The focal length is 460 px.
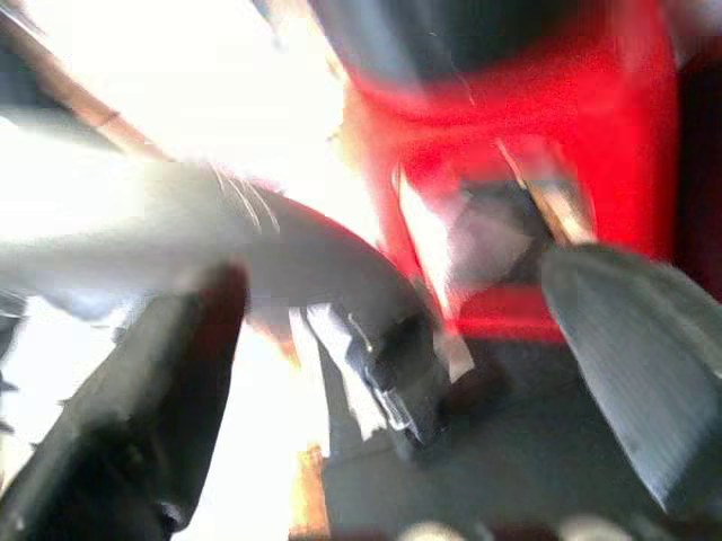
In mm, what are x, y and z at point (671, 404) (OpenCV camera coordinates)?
(45, 20, 66)

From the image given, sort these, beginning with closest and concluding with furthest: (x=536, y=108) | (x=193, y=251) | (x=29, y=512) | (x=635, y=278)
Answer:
(x=29, y=512) → (x=635, y=278) → (x=193, y=251) → (x=536, y=108)

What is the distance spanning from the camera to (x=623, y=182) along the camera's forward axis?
34.8 centimetres

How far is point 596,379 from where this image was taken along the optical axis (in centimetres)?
8.8

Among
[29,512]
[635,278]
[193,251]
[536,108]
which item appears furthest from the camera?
[536,108]

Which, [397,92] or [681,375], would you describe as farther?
[397,92]

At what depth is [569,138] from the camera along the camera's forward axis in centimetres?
33.4

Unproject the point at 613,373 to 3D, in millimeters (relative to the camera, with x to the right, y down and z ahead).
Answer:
(44, 19, 80)

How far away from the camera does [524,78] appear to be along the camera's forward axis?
0.324m

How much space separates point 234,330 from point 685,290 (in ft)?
0.258

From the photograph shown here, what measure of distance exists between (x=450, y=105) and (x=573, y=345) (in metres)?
0.276

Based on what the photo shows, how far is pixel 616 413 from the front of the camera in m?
0.084

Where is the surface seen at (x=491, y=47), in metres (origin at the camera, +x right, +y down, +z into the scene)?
(0.088, -0.148, 0.310)

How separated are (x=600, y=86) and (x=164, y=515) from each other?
0.348 metres

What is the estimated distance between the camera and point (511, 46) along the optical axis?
0.312 m

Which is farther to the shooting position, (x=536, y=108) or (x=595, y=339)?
(x=536, y=108)

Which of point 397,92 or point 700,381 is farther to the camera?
point 397,92

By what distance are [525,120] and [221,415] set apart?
0.319 metres

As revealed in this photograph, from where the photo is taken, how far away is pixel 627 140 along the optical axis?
32.3 centimetres

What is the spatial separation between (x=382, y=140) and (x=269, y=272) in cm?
28.3

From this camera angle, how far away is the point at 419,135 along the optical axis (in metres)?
0.373

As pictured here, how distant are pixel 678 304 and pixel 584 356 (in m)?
0.026

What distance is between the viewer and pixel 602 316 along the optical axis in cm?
8.1
